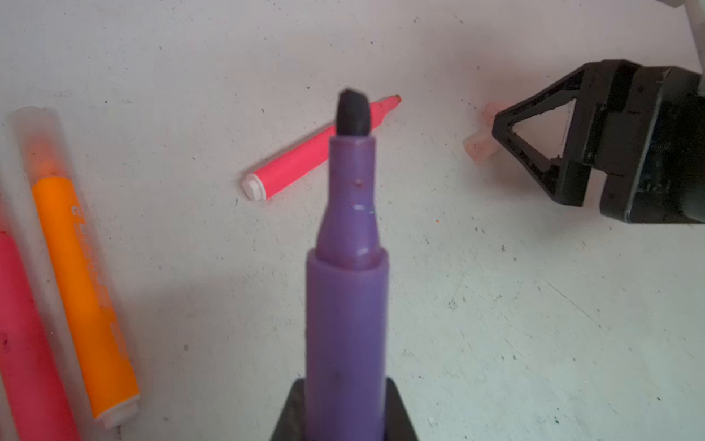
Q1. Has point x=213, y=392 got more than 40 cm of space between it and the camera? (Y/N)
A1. N.

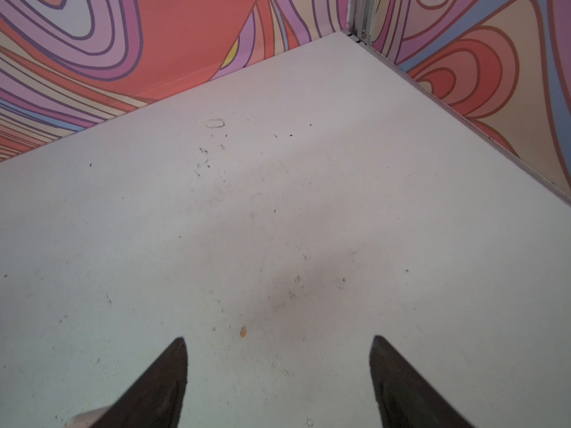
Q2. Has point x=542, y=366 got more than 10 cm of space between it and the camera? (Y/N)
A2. Y.

